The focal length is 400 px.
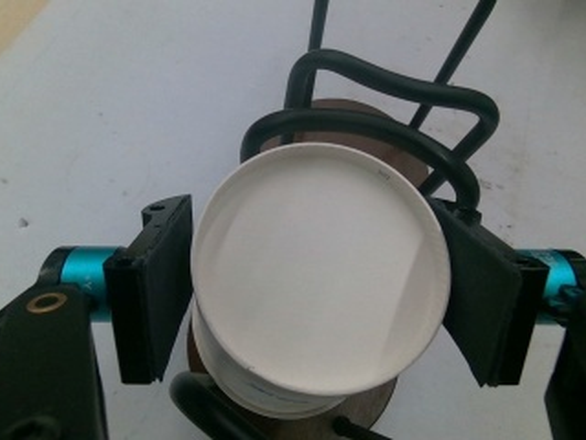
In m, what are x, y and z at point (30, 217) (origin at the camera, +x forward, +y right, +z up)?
(0.222, -0.153, 0.002)

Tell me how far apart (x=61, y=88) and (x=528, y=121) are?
12.77 inches

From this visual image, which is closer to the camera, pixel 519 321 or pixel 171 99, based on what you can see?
pixel 519 321

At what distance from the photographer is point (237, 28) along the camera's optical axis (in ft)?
0.98

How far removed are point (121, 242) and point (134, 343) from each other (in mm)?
163

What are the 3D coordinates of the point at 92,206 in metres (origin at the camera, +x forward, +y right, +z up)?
(0.229, -0.119, 0.008)

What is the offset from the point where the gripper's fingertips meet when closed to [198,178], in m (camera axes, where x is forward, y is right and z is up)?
(0.129, -0.062, 0.033)

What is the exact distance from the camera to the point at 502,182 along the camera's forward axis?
26.5 centimetres

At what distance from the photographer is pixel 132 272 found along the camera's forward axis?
71 millimetres

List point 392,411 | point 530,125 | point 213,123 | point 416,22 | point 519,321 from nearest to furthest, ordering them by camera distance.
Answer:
point 519,321, point 392,411, point 213,123, point 530,125, point 416,22

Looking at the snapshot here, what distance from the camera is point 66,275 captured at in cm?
7.7

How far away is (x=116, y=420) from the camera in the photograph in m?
0.19

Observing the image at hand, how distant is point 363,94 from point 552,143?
134mm

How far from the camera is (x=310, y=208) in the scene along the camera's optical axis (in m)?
0.08

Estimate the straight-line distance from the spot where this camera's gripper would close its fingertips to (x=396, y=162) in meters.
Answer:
0.15

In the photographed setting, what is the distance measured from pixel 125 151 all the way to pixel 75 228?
57 millimetres

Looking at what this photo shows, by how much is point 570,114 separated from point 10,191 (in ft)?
1.24

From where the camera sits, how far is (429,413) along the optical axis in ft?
0.67

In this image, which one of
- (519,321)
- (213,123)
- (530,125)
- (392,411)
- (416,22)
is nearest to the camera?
(519,321)

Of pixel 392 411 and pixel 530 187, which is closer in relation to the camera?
pixel 392 411

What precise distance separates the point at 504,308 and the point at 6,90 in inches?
12.25

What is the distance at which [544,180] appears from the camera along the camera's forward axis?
26.8 cm

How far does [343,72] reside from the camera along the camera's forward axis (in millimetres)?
124

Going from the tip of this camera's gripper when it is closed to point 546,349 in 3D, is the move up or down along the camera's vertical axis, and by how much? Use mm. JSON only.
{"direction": "down", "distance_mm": 63}

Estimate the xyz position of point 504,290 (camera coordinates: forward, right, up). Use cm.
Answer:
(7.4, 3.8, -1.3)

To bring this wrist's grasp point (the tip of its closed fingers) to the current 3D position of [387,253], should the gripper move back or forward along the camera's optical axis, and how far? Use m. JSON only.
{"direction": "back", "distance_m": 0.034}

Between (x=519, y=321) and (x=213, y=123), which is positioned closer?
(x=519, y=321)
